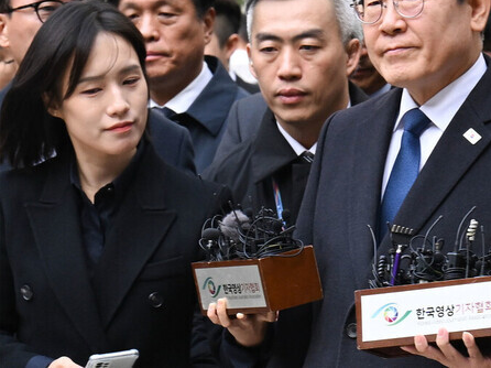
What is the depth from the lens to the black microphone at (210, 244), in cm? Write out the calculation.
Edge pixels: (208, 227), (211, 261)
Actual span parallel to the image plane ≈ 10.8 cm
Span in the image = sqrt((211 - 208)^2 + (261 - 227)^2) = 34 px
Focal length ≈ 2140 px
Distance = focal length * actual span / span in the image = 2140 * 10.8 / 34 = 679.8 cm
